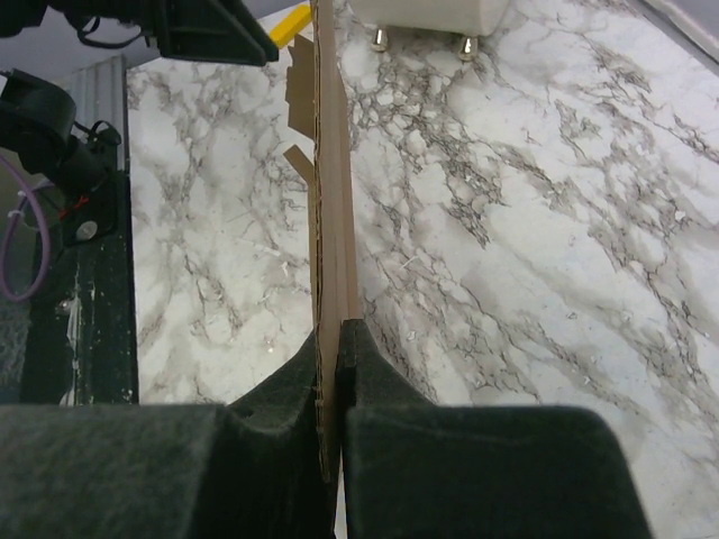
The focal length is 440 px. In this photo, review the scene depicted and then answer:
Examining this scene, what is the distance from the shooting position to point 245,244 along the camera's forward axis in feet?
1.653

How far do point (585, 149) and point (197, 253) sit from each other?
1.474ft

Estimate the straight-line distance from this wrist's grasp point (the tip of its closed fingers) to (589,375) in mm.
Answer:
302

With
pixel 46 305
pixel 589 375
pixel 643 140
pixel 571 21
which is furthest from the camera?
pixel 571 21

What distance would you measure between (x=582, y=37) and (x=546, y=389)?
1.506 ft

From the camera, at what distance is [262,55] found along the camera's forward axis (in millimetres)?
390

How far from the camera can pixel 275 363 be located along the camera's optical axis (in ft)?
1.402

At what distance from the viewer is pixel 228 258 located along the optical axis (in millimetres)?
499

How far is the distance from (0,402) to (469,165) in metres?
0.567

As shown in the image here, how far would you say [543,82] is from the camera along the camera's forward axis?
0.535 m

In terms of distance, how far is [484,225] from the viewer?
1.494 feet

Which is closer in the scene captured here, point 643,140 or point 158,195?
point 643,140

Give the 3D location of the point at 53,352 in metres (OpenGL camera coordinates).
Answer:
(-0.340, -0.089, -0.482)

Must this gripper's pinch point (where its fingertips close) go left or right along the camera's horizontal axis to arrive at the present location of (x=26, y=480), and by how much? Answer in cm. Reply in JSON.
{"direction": "left", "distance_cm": 1.7}

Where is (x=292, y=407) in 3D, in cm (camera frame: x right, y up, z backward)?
(-1.2, -2.3, -7.6)

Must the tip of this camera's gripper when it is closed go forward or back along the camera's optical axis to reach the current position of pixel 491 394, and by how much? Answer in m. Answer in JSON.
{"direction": "forward", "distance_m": 0.226}

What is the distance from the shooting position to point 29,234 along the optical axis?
58.1 centimetres

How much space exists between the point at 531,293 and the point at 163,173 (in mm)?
484

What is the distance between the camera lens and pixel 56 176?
0.542m

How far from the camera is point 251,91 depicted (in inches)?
25.05

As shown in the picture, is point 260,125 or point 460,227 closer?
point 460,227

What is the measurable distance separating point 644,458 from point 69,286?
608 mm

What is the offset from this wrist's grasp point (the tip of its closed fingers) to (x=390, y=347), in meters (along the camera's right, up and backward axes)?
(0.034, -0.053, -0.264)

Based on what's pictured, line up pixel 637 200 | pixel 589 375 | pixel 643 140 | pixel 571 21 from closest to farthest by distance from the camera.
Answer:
1. pixel 589 375
2. pixel 637 200
3. pixel 643 140
4. pixel 571 21

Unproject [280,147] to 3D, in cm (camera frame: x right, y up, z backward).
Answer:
(-10.5, 16.0, -56.9)

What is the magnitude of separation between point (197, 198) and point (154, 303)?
146 millimetres

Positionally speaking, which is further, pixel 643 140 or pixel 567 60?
pixel 567 60
